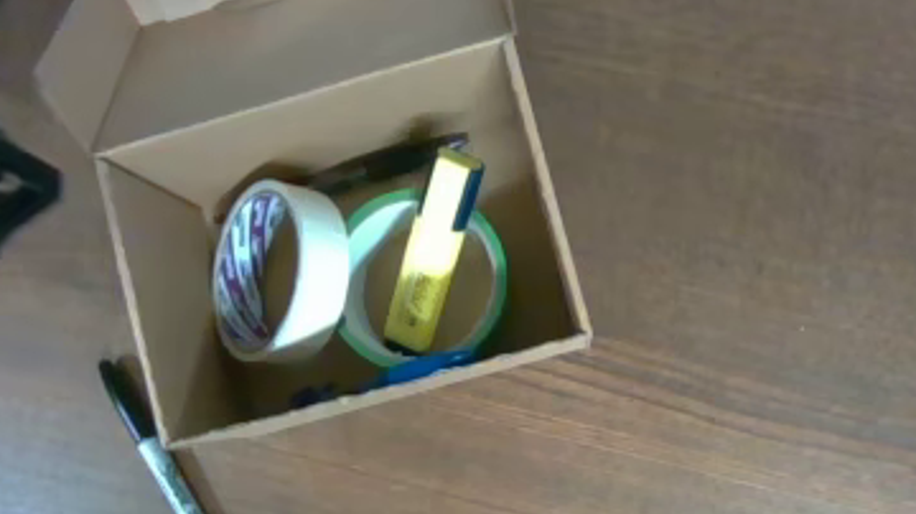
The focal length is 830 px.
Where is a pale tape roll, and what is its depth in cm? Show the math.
Position in the image: (278, 204)
Edges: (279, 181), (279, 360)
Size in the image = 360 - 181 = 179 px
True size: about 8.4 cm
Distance = focal length * true size / size in the image = 830 * 8.4 / 179 = 38.9 cm
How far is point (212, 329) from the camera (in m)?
0.420
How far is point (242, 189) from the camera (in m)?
0.433
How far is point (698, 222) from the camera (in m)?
0.449
